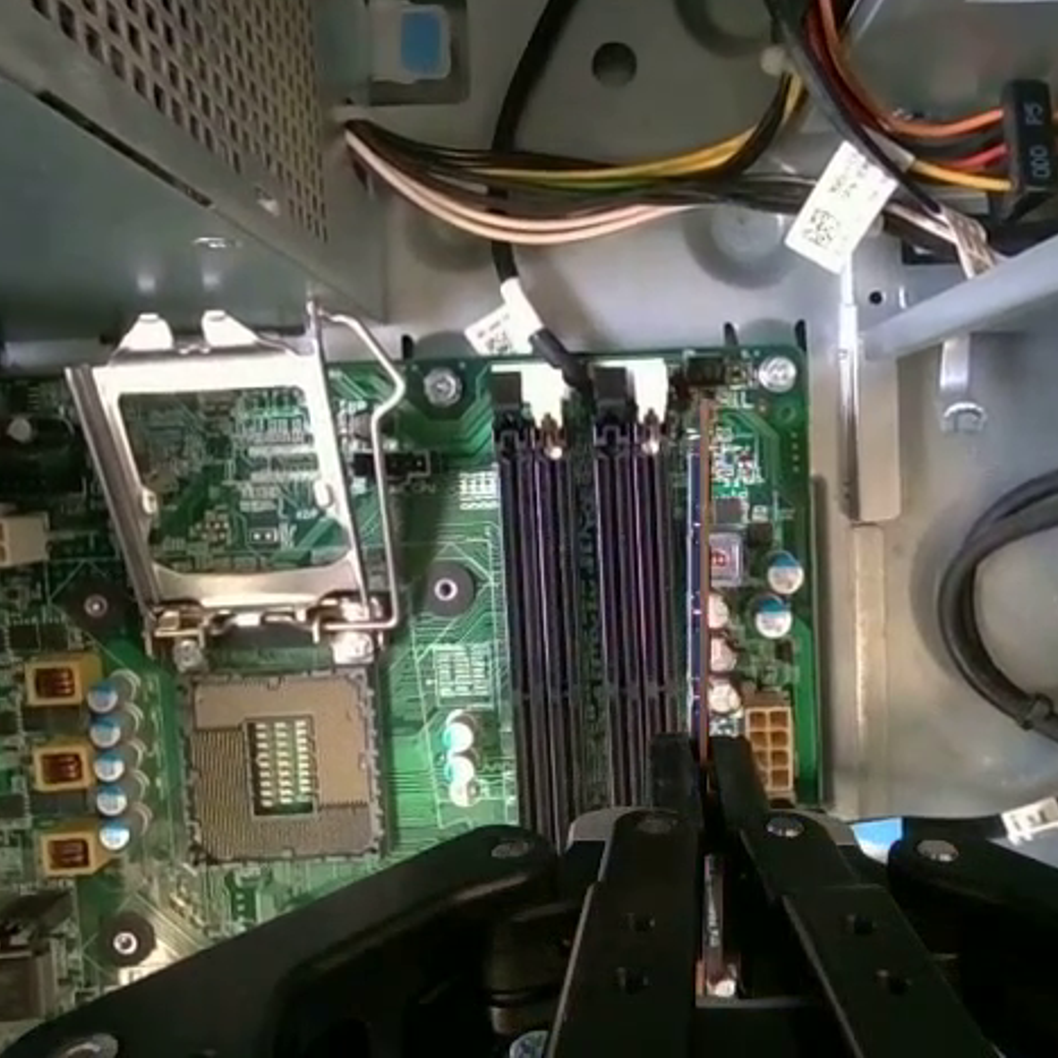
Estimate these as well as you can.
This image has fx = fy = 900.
I'd like the distance from the camera to the open processor socket. No need to be exact. Write numbers in words.
One hundred ninety-four millimetres.

How broad is the open processor socket? No need to be exact. Write numbers in words.
Thirty-nine millimetres.

Let me know the depth of the green motherboard. No need to be exact. Write numbers in words.
One hundred ninety-three millimetres.

